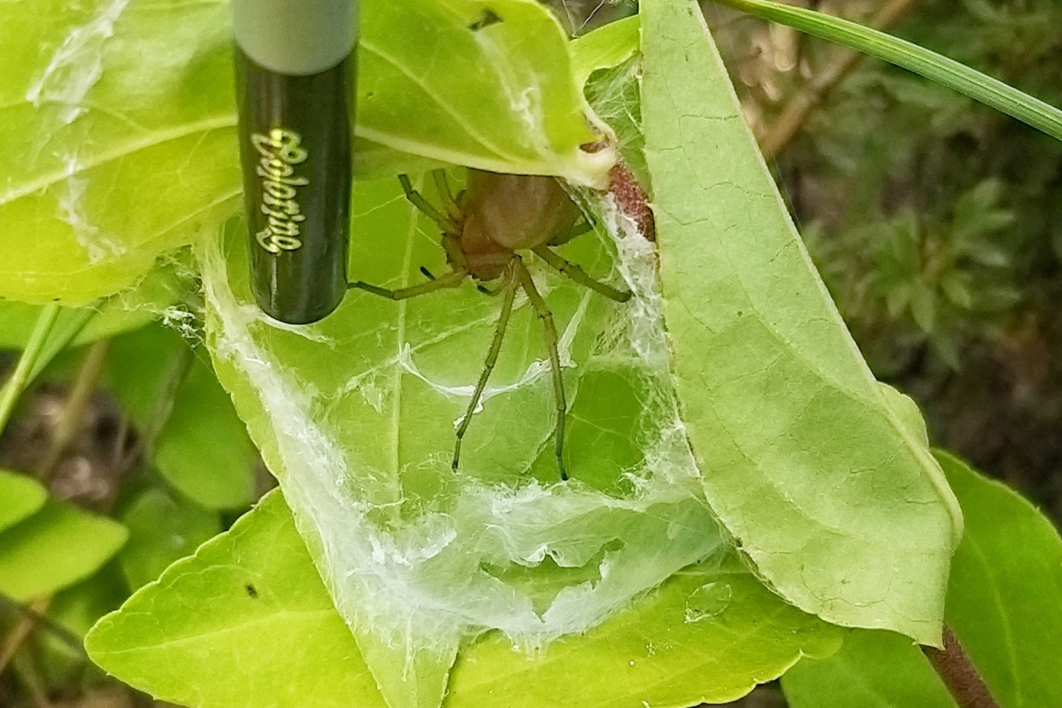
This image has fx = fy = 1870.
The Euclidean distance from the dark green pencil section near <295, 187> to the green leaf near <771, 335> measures 2.7 centimetres.
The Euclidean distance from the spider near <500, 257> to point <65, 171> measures 3.2 centimetres.
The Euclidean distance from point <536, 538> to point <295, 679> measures 1.9 centimetres.
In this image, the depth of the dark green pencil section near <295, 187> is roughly 10.0 centimetres.
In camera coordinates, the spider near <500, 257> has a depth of 12.5 centimetres.
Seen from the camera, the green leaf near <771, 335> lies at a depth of 10.3 centimetres.
